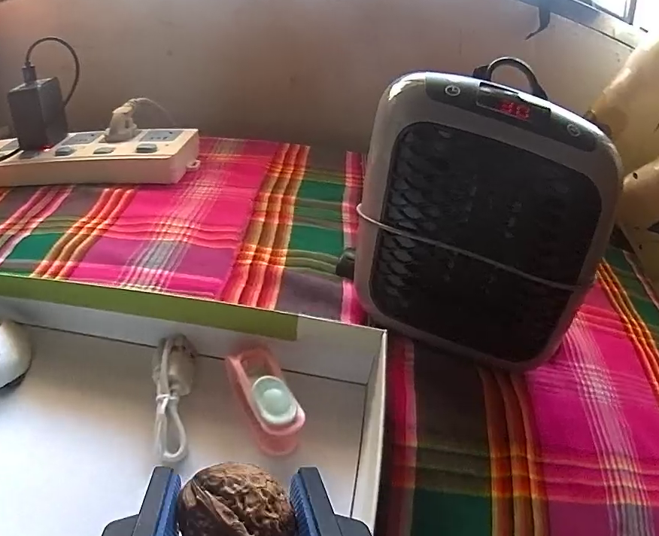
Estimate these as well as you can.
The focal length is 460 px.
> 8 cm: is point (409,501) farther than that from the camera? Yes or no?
yes
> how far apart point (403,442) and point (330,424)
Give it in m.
0.034 m
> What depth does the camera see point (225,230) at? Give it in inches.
12.2 in
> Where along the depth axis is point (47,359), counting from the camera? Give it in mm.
194 mm
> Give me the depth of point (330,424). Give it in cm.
18.7 cm
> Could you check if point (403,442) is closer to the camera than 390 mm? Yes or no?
yes
